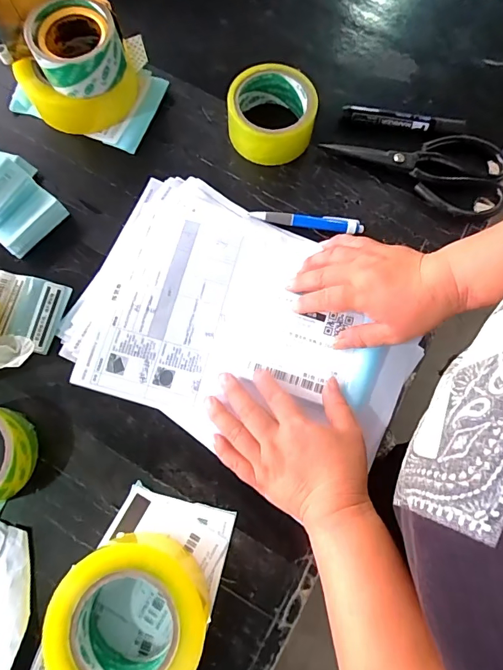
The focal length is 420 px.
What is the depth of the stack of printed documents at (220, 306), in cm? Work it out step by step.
Edge pixels: (100, 267), (394, 410)
Real size parallel to the image plane ≈ 33.5 cm
Size in the image = √((394 - 100)² + (410 - 267)²) = 327 px
Depth = focal length × real size / size in the image = 420 × 33.5 / 327 = 43.0 cm
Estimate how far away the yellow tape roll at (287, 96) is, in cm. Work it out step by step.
Edge pixels: (272, 62), (272, 166)
Real size parallel to the image plane ≈ 11.8 cm
Size in the image = 166 - 62 = 104 px
Depth = focal length × real size / size in the image = 420 × 11.8 / 104 = 47.7 cm
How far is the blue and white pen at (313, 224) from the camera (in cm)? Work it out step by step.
Edge pixels: (250, 215), (363, 225)
Real size parallel to the image plane ≈ 12.5 cm
Size in the image = √((363 - 250)² + (225 - 215)²) = 113 px
Depth = focal length × real size / size in the image = 420 × 12.5 / 113 = 46.5 cm
